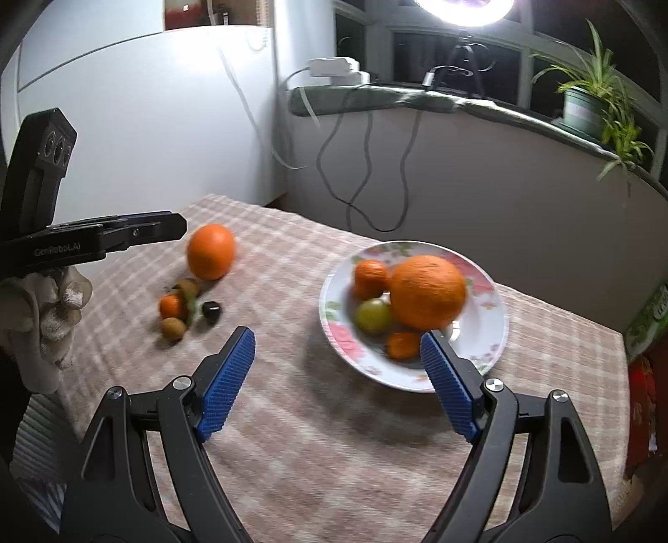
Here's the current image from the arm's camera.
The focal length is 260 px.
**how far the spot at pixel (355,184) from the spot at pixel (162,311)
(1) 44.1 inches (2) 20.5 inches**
(2)

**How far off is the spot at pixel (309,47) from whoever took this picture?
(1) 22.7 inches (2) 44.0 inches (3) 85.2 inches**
(1)

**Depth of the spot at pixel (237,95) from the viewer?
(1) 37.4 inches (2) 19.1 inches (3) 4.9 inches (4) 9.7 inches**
(2)

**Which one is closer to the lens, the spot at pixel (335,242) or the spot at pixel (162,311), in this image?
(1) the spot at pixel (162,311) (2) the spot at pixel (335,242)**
(1)

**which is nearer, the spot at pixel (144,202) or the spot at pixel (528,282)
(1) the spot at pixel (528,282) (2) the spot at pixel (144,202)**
(2)

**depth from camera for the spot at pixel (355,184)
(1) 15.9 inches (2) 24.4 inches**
(2)

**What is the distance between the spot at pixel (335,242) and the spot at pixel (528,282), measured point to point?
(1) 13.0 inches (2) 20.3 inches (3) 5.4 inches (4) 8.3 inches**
(2)

